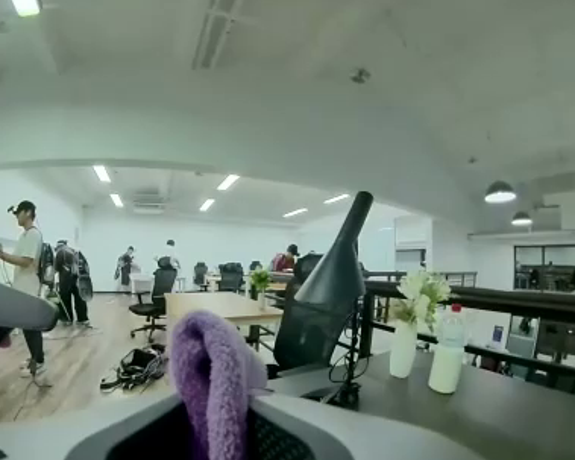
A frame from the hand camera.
Which is closer to the camera if you compare the surface at (96, 383) and the surface at (238, 110)?
a. the surface at (96, 383) b. the surface at (238, 110)

a

Compare the depth of the surface at (290, 161) and the surface at (52, 129); which is closer to the camera?
a. the surface at (52, 129) b. the surface at (290, 161)

a

Would you say the surface at (354, 138) sits under 1.9 m away from the camera?
a. No b. Yes

a

How far off is the surface at (96, 383) from the surface at (354, 138)?
a. 4.14 m b. 2.56 m

a

Let me know the depth of the surface at (313, 164).
a. 3.05 m b. 1.66 m

a

Measure the surface at (106, 371) to the surface at (52, 129), straight line.
a. 4.81 m b. 2.56 m c. 1.36 m

b

